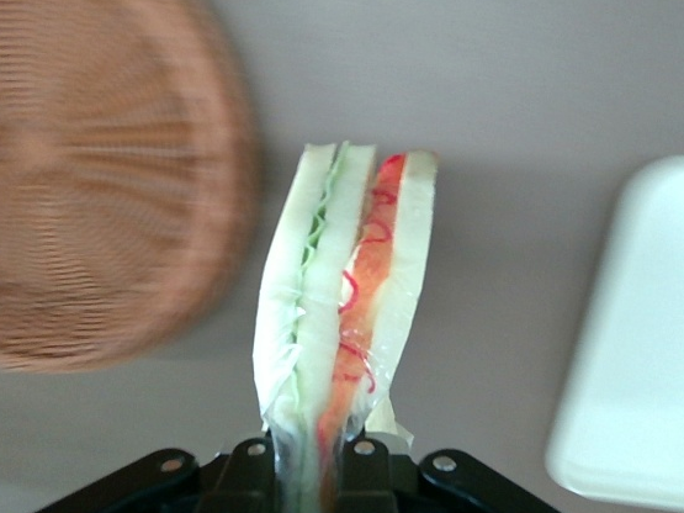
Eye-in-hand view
(1) I'm trying to figure out how much farther back the spot at pixel [233, 338] is than the spot at pixel [194, 460]. Any idea?
Solution: about 25.6cm
(2) I'm trying to figure out how much farther back the spot at pixel [9, 1] is than the sandwich at [346, 289]. Any idea?
Solution: about 16.3cm
(3) I'm trying to figure out how much farther back the spot at pixel [3, 227] is than the spot at pixel [404, 99]. Any idea?
Solution: about 5.2cm
(4) How much distance separates the camera from the spot at pixel [505, 11]?
Solution: about 27.4cm
(5) How far is the spot at pixel [157, 132] from me, looking through this camera?
Solution: about 31.1cm
(6) How far do you reckon the spot at pixel [233, 338] is from the sandwich at [346, 289]?
Solution: about 25.7cm
(7) If I drew a straight line from the spot at pixel [505, 11] to the spot at pixel [404, 99], how long would it be?
Solution: about 7.6cm
